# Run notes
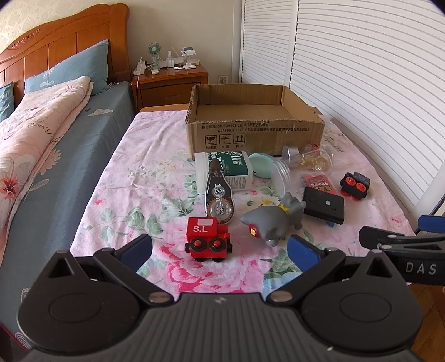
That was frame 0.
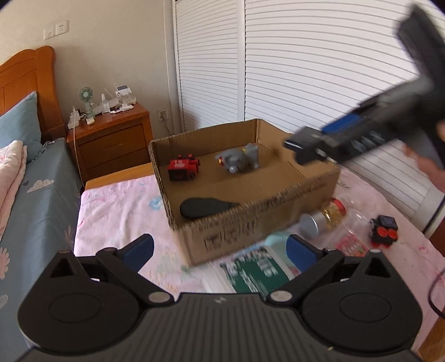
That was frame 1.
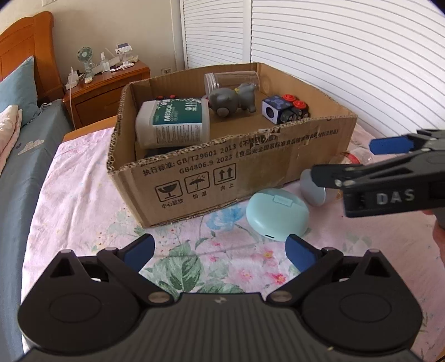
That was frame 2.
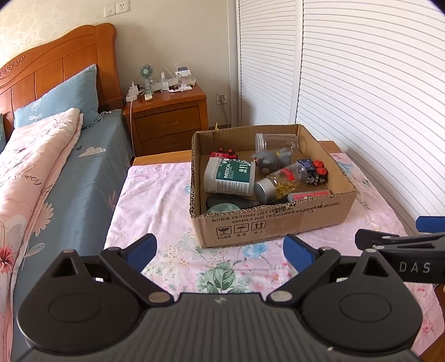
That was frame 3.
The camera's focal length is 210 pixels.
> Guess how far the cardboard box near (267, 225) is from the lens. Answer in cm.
The cardboard box near (267, 225) has a depth from the camera of 28.1 cm.
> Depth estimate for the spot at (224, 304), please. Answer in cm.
The range from the camera to the spot at (224, 304) is 5.6 cm.
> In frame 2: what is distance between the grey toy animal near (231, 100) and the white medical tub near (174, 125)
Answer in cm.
The Euclidean distance from the grey toy animal near (231, 100) to the white medical tub near (174, 125) measures 10.3 cm.
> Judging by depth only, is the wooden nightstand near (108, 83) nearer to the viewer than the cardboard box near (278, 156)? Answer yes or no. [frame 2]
No.
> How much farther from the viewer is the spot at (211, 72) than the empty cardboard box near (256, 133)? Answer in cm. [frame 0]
The camera's distance to the spot at (211, 72) is greater than its distance to the empty cardboard box near (256, 133) by 114.0 cm.
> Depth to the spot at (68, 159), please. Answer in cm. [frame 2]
The image puts the spot at (68, 159) at a depth of 27.3 cm.
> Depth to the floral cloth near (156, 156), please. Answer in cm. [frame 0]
Along the camera's viewing axis, the floral cloth near (156, 156) is 38.8 cm out.
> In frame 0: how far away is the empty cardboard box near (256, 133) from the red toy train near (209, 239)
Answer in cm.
The real-world distance between the red toy train near (209, 239) and the empty cardboard box near (256, 133) is approximately 20.3 cm.
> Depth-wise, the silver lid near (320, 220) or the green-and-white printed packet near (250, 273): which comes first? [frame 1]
Of the silver lid near (320, 220) and the green-and-white printed packet near (250, 273), the camera is closer to the green-and-white printed packet.
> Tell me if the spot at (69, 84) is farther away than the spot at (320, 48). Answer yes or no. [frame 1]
Yes.
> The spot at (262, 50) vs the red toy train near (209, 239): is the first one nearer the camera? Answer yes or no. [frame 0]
No.
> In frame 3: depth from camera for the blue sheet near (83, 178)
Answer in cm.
From the lens, the blue sheet near (83, 178) is about 61.1 cm away.
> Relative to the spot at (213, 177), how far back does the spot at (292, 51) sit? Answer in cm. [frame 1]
The offset in depth of the spot at (292, 51) relative to the spot at (213, 177) is 14.3 cm.
